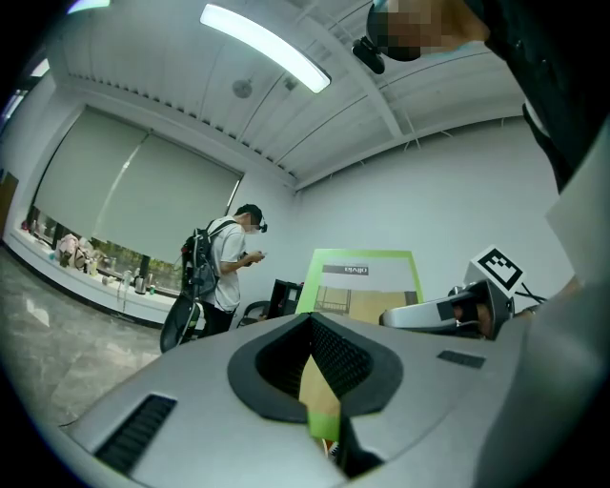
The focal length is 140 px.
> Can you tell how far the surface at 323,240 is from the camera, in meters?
About 1.845 meters
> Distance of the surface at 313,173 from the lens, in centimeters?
About 224.8 centimeters
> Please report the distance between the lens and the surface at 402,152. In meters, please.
About 1.322 meters
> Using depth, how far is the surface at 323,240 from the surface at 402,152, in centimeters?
About 146.0 centimeters
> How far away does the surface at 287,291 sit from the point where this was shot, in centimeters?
About 134.4 centimeters
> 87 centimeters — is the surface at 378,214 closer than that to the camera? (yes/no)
No
